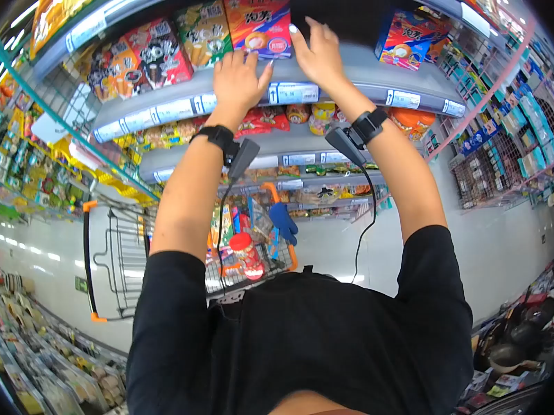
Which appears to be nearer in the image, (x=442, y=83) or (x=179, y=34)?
(x=179, y=34)

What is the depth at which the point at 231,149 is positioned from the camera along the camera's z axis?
32.1 cm

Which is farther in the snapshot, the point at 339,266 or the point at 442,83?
the point at 339,266

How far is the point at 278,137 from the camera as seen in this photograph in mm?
615

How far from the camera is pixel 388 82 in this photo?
0.358 meters

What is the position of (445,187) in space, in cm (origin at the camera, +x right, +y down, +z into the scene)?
(158.7, -18.9, 153.6)

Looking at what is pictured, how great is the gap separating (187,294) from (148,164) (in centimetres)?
56.8

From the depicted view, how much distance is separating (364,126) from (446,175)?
1.951m

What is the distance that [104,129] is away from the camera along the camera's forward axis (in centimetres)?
35.5

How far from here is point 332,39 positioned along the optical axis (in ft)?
0.845

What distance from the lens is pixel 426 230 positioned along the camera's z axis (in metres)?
0.225

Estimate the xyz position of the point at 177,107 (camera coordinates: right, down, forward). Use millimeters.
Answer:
(-194, -197, 353)

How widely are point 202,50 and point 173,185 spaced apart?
0.300 meters

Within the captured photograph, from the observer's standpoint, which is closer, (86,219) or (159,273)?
(159,273)

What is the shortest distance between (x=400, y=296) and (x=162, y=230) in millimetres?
305

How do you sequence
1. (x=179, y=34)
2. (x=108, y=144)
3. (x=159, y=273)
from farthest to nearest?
(x=108, y=144) > (x=179, y=34) > (x=159, y=273)

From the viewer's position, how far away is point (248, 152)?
1.076ft

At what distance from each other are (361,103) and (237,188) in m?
0.576

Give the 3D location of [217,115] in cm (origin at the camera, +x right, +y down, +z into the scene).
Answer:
(-9.3, -14.6, 30.6)

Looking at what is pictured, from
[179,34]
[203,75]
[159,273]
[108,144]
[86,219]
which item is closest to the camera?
[159,273]

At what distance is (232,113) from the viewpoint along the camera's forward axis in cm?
30.7

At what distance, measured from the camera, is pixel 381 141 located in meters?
0.262

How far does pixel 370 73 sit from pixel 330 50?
18.4 cm
